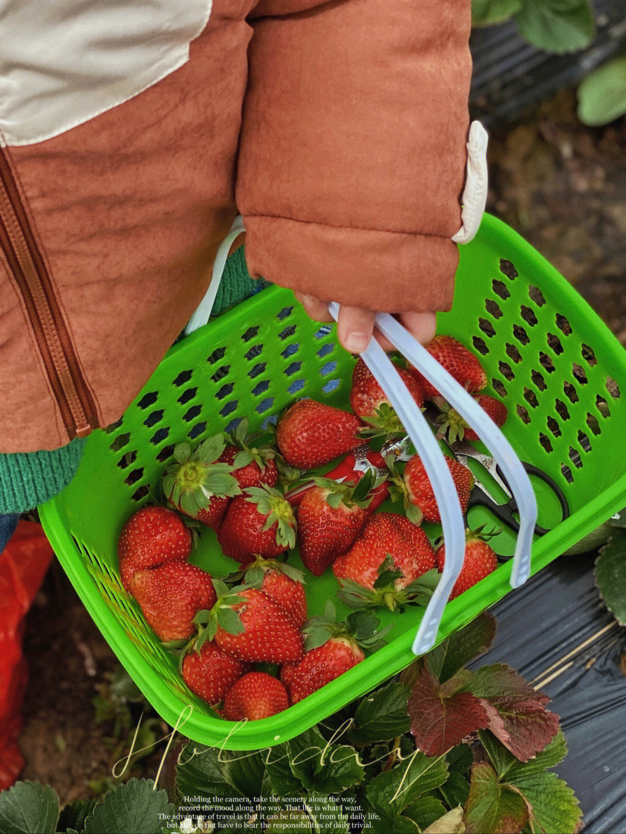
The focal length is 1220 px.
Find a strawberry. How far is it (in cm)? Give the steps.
Position in the image: (250, 626)
Opposite edges: (199, 611), (302, 649)
Apparent size = √((302 − 199)² + (649 − 611)²) = 110 px
True size ≈ 4.7 cm
Depth = focal length × true size / apparent size = 1220 × 4.7 / 110 = 52.1 cm
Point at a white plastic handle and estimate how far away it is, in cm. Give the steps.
Position in the image: (436, 480)
Opposite edges: (333, 303), (431, 648)
Apparent size = √((431 − 333)² + (648 − 303)²) = 359 px
True size ≈ 13.0 cm
Depth = focal length × true size / apparent size = 1220 × 13.0 / 359 = 44.2 cm
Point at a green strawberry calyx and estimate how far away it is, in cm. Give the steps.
Position in the image: (389, 589)
Opposite edges: (337, 594), (437, 583)
Apparent size = √((437 − 337)² + (594 − 583)²) = 101 px
True size ≈ 4.5 cm
Depth = focal length × true size / apparent size = 1220 × 4.5 / 101 = 54.4 cm
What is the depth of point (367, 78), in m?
0.44
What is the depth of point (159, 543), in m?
0.55
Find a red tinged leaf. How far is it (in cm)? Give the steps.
Position in the image: (515, 710)
Opposite edges: (481, 667), (542, 749)
Apparent size = √((542 − 481)² + (749 − 667)²) = 102 px
True size ≈ 4.5 cm
Depth = focal length × true size / apparent size = 1220 × 4.5 / 102 = 53.8 cm
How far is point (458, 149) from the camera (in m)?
0.45
